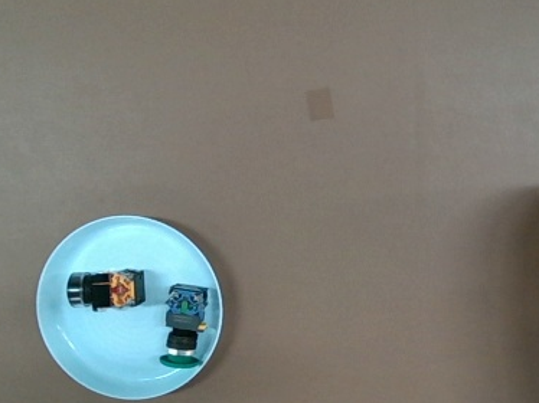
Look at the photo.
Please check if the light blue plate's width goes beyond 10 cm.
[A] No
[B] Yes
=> [B]
